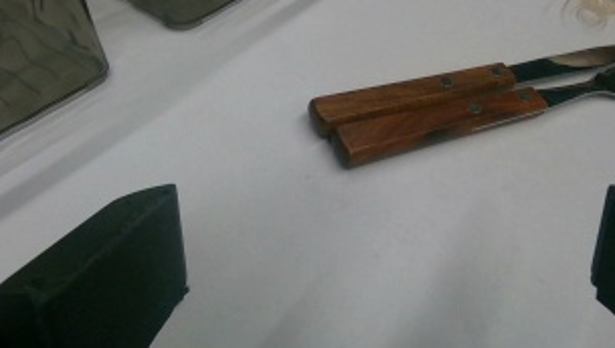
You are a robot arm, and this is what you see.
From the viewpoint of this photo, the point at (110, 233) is 0.07m away.
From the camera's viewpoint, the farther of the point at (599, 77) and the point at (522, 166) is the point at (599, 77).
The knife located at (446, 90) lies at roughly 0.18m from the camera.
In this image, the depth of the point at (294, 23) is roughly 0.23m.
